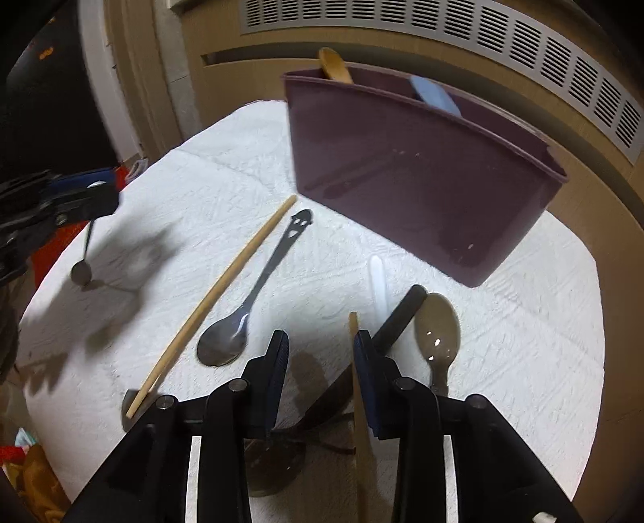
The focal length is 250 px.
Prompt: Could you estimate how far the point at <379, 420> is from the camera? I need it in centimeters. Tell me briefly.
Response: Approximately 6.6 cm.

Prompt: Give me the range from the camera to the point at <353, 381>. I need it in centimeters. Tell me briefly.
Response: I'd say 12.4 cm.

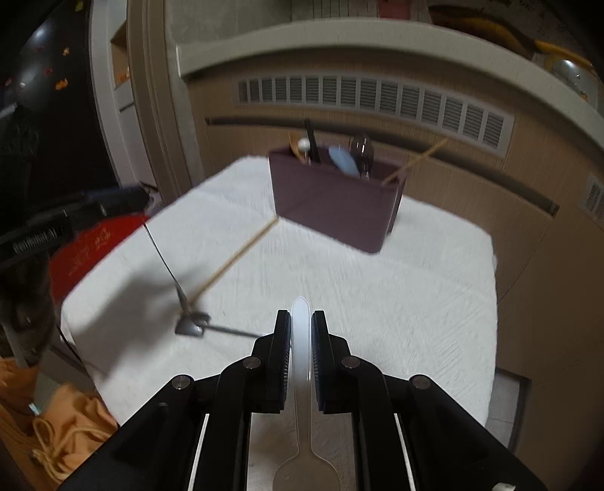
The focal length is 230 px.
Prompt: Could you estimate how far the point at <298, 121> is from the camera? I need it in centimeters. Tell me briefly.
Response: Approximately 43.6 cm.

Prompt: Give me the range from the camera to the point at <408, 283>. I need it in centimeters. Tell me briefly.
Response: I'd say 26.7 cm.

